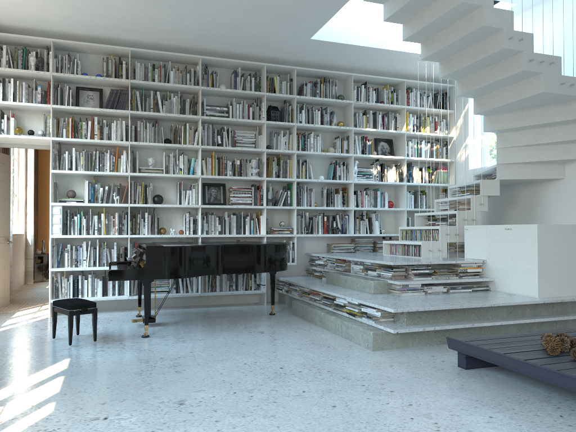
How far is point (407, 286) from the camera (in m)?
4.81
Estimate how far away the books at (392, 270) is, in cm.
503.0
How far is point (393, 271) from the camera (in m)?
5.03
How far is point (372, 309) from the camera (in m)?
4.28
